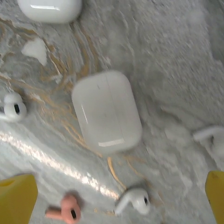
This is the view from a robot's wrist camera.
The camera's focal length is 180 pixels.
What up/down adjustment of the end effector, in its own frame, centers it on the salmon earbud at (65, 211)? No need to be exact. Write numbers in words.
Seven centimetres down.

Lateral shift needed to align the end effector with the salmon earbud at (65, 211)? No need to be exact. Write numbers in words.
Four centimetres to the left.

Depth of the salmon earbud at (65, 211) from the viewer? No need to be exact. Write numbers in words.
Fifteen centimetres.

